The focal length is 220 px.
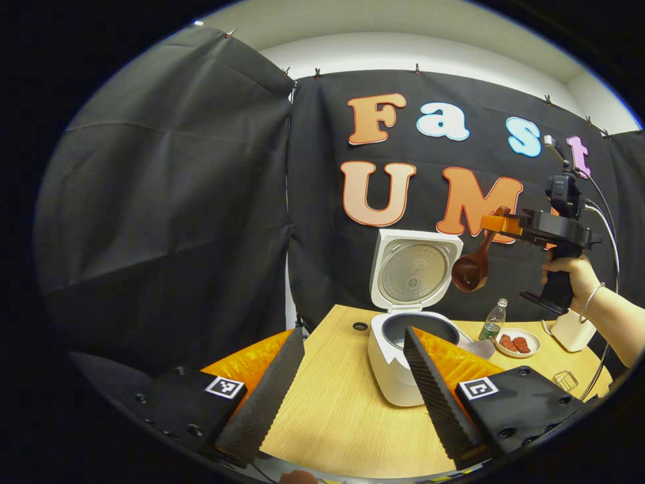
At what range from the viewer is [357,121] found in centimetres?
82.2

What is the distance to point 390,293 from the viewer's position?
536mm

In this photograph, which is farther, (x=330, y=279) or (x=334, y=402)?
(x=330, y=279)

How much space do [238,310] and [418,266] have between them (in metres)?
0.712

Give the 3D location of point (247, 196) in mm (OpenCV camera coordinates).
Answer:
(-298, -200, 794)

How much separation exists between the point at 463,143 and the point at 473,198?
0.894ft

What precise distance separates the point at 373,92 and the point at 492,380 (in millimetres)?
1139

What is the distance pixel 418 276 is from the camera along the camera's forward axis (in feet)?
1.691

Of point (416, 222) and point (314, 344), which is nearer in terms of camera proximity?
point (314, 344)

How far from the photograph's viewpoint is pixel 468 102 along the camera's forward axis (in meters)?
0.593

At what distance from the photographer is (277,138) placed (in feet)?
2.891

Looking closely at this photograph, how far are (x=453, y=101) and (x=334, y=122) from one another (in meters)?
0.573

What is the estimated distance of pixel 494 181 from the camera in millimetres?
626

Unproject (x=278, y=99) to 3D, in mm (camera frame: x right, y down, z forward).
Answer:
(-244, -776, 809)

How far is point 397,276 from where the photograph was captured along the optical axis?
20.25 inches

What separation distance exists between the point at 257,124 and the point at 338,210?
0.572 meters

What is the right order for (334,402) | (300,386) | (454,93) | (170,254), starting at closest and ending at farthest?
(334,402)
(300,386)
(170,254)
(454,93)

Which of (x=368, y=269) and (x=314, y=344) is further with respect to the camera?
(x=368, y=269)

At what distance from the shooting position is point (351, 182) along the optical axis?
893 mm

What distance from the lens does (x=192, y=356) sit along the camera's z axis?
0.572 metres

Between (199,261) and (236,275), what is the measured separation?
188 mm

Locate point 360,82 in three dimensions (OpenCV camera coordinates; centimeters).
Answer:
(14.7, -90.4, 77.6)

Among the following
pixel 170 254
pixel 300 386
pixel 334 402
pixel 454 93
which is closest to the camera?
pixel 334 402
